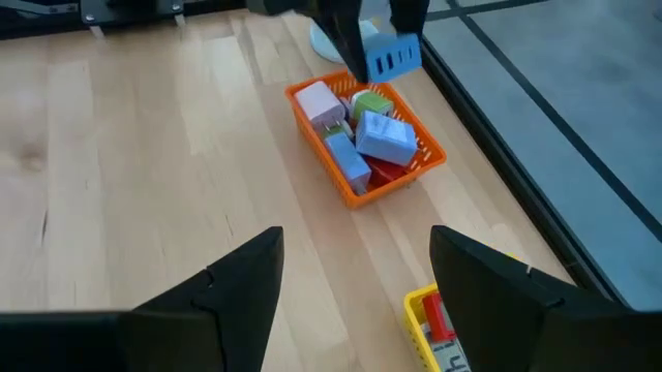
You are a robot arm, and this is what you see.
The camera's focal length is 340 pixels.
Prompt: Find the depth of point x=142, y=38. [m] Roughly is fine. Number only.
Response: 0.5

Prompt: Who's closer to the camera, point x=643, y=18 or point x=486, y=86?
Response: point x=486, y=86

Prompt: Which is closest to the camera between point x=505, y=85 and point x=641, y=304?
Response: point x=641, y=304

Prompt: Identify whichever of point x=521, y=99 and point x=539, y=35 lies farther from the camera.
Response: point x=539, y=35

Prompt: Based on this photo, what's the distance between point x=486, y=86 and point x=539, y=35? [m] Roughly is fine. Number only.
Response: 0.7

